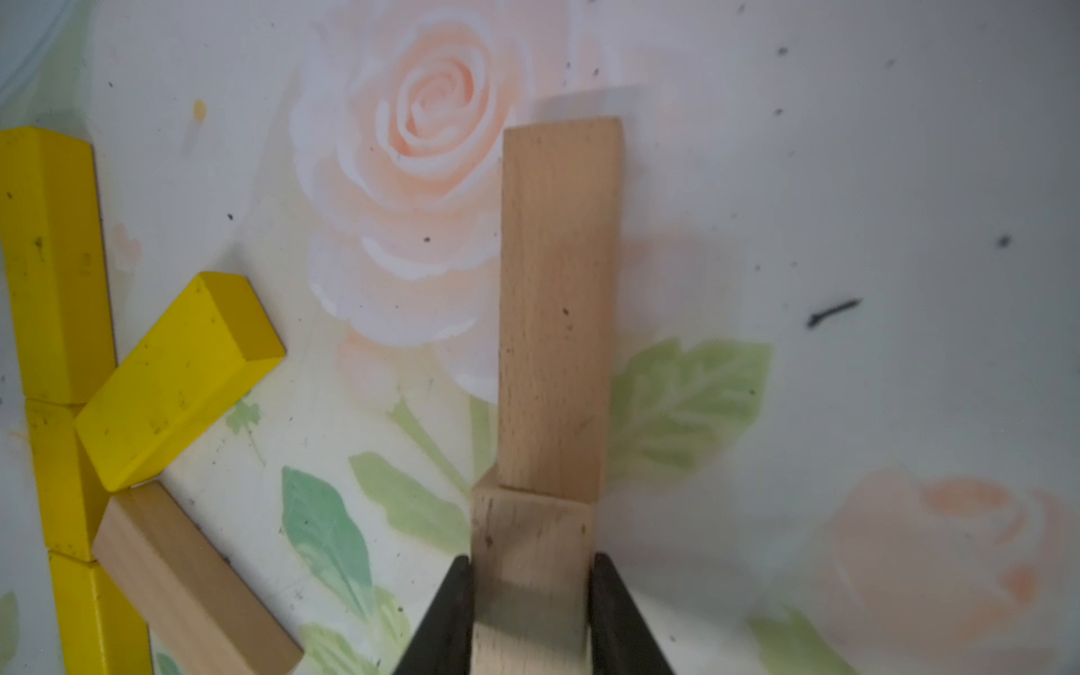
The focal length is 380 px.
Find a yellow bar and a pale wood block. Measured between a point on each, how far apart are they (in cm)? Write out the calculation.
Yellow bar: at (103, 629), depth ≈ 15.8 cm
Pale wood block: at (564, 158), depth ≈ 7.8 cm
Difference across the image ≈ 23.6 cm
Depth difference = 15.8 - 7.8 = 8.0 cm
Straight-line distance = √(difference across the image² + depth difference²) = √(23.6² + 8.0²) = 24.9 cm
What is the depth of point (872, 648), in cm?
8.3
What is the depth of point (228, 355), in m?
0.11
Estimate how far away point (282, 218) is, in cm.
11.4
